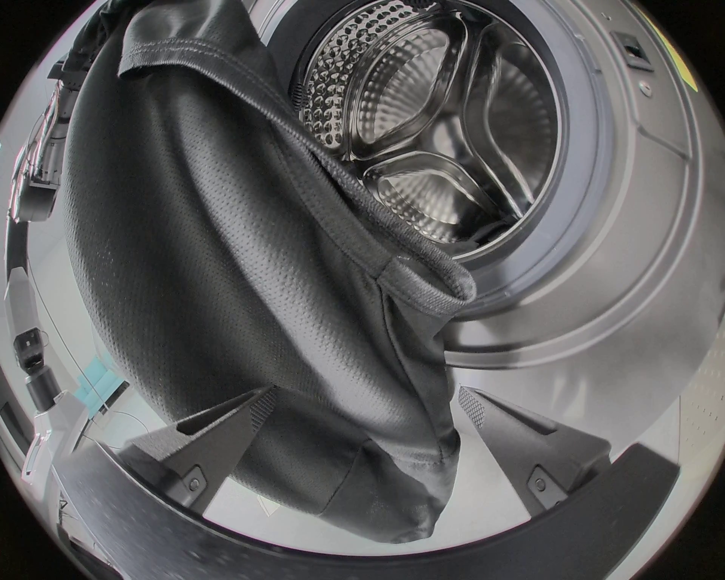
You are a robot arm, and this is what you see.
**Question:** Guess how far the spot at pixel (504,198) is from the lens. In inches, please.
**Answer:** Roughly 11.9 inches.

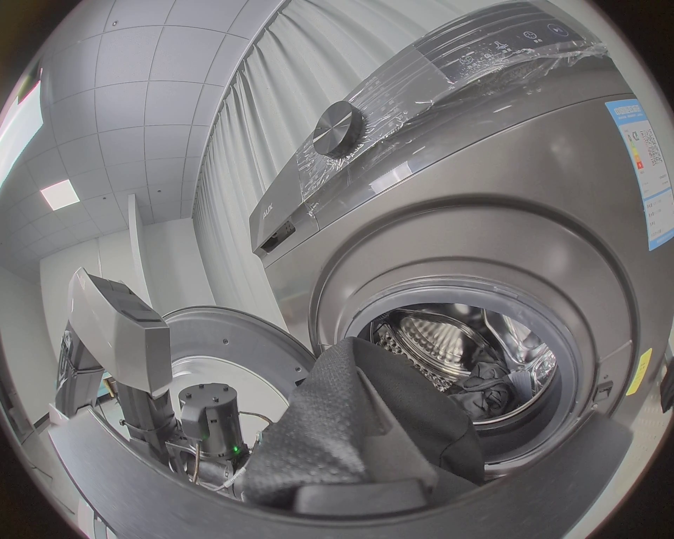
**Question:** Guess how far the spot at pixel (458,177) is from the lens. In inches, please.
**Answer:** Roughly 4.4 inches.

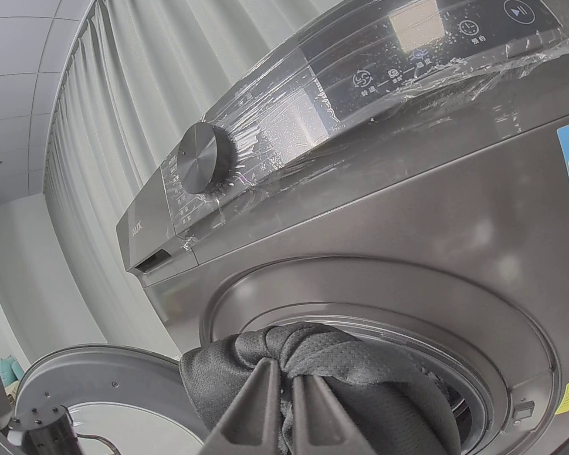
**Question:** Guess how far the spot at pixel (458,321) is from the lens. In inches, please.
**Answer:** Roughly 5.3 inches.

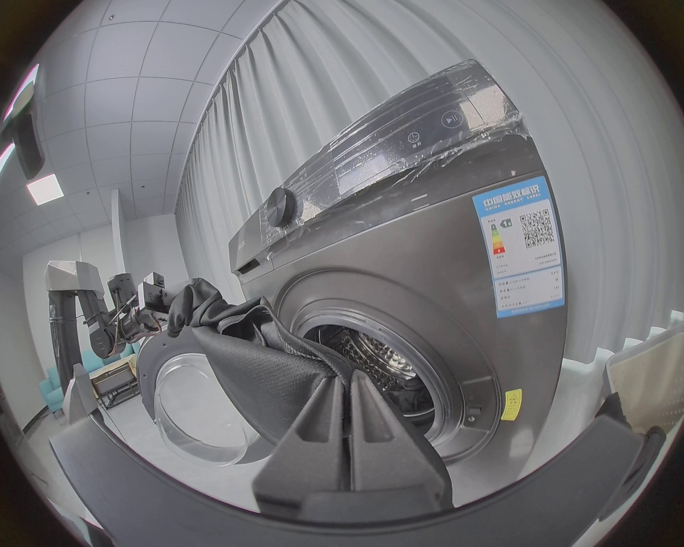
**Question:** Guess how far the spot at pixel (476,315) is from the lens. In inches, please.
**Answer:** Roughly 5.9 inches.

